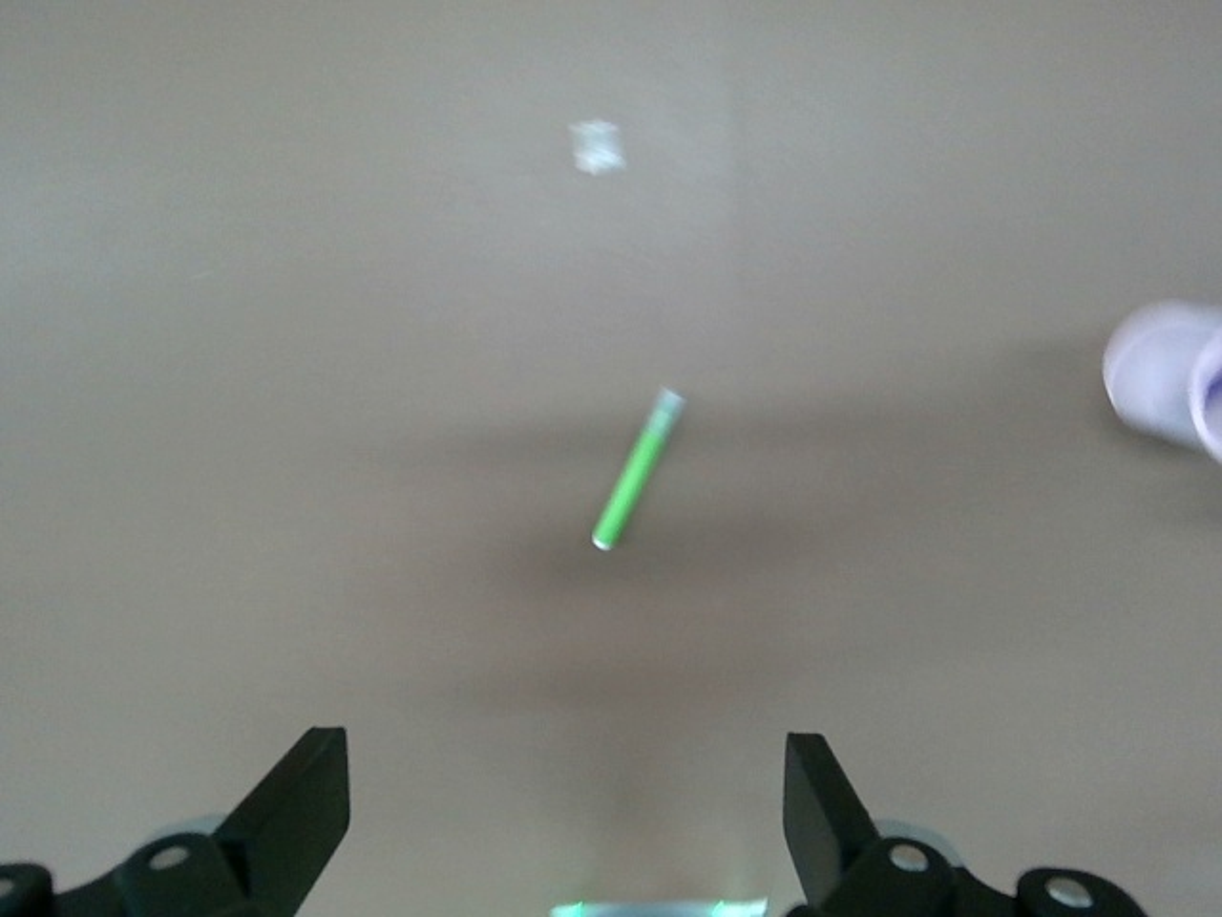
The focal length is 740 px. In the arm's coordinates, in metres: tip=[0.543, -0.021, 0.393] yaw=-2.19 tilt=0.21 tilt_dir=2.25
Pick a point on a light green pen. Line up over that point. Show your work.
Light green pen: pixel (669, 405)
Where the gripper would land: (633, 393)
Gap right in the image ≈ 0.026 m
Gap up in the image ≈ -0.009 m
Image right, in the arm's axes = (cos(yaw), sin(yaw)) = (cos(-2.19), sin(-2.19)) = (-0.580, -0.814)
Image up, in the arm's axes = (-sin(yaw), cos(yaw)) = (0.814, -0.580)
Move = gap right × image right + gap up × image up = 0.026 × (-0.580, -0.814) + (-0.009) × (0.814, -0.580) = (-0.022, -0.016) m
Target = tip + move = (0.543, -0.021) + (-0.022, -0.016) = (0.521, -0.037) m
Distance to move = √((-0.022)² + (-0.016)²) = 0.027 m
Lined up before moving (within 0.02 m)? 0.027 ≥ 0.02, so no
